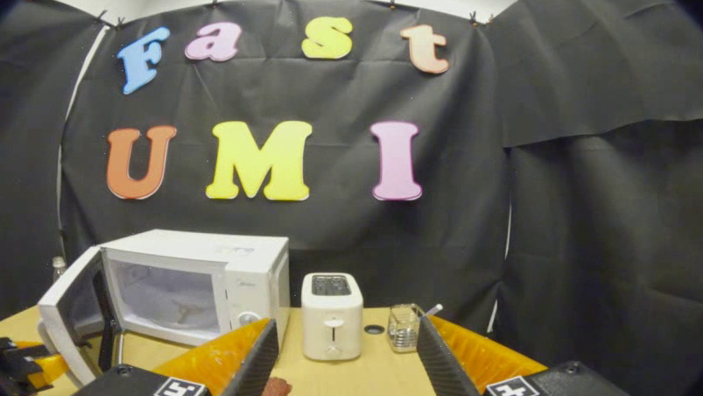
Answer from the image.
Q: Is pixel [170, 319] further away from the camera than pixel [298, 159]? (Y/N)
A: N
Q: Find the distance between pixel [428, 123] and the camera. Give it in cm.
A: 93.1 cm
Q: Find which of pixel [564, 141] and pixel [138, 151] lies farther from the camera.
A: pixel [138, 151]
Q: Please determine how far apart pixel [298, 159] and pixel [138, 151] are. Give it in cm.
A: 61.5 cm
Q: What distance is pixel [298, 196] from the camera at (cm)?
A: 91.4 cm
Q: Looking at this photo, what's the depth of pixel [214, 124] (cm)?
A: 89.9 cm
